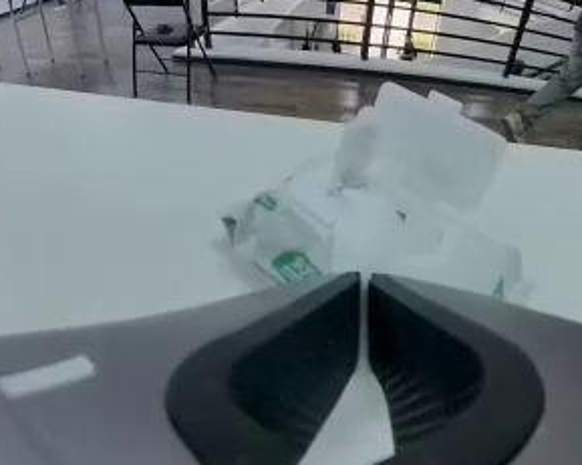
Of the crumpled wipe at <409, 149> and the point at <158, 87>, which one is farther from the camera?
The point at <158, 87>.
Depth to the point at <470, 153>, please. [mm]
About 147 millimeters.
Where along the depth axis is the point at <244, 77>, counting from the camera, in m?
About 2.16 meters.
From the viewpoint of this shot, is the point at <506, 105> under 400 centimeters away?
Yes.
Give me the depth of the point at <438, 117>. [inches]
About 6 inches.
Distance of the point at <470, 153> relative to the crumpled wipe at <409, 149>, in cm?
About 4 centimeters.
